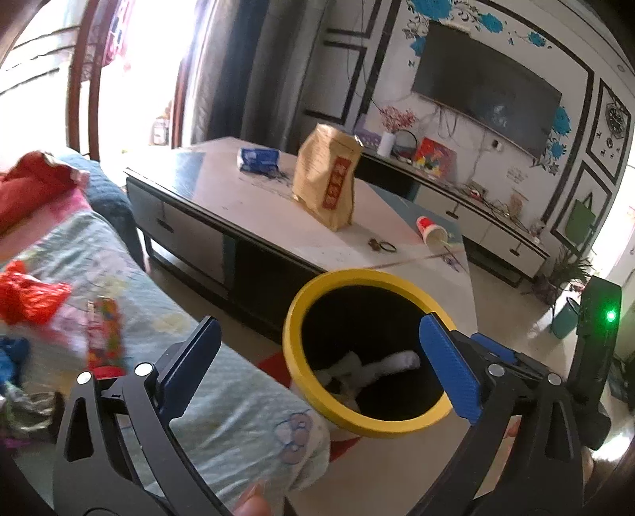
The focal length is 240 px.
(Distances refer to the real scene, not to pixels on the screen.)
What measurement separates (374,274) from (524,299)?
2062 millimetres

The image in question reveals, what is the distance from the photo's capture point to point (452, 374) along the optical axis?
2.89 inches

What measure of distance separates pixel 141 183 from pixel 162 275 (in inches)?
16.52

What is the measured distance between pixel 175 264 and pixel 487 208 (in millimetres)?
2053

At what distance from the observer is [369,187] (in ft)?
3.374

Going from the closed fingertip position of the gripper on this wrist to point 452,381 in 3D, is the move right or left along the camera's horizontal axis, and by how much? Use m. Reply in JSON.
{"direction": "right", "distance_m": 0.051}

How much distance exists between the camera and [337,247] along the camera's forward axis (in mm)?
600

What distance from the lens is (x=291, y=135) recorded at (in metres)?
2.024

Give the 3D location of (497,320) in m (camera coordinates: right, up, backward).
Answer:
(1.198, -0.446, -1.255)

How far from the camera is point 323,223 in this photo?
2.208 feet

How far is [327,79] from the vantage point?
6.002 feet

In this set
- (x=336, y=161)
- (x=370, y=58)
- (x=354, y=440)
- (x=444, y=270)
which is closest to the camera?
(x=354, y=440)

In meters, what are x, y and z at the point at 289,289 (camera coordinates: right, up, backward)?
(-0.067, -0.087, -0.589)

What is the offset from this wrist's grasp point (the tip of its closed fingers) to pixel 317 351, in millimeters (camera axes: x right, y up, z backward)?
(1, -157, -322)

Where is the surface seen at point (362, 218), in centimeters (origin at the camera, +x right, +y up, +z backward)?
(14.5, 11.2, -76.7)

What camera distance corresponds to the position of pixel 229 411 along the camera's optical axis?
14.2 cm

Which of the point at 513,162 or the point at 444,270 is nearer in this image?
the point at 444,270

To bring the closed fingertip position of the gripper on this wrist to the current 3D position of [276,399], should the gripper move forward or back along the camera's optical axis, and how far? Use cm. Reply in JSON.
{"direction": "forward", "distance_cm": 3.5}

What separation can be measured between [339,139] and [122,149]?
8.675 feet

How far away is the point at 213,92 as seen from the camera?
128.8 cm

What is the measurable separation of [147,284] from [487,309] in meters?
1.761

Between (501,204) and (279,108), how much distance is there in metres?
2.089

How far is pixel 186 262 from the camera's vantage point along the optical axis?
784 mm

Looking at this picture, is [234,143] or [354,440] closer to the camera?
[354,440]

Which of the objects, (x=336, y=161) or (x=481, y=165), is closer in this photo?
(x=336, y=161)

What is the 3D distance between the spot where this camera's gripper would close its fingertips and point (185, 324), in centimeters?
13.8

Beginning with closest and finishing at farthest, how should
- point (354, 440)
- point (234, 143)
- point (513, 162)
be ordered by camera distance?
point (354, 440) → point (234, 143) → point (513, 162)
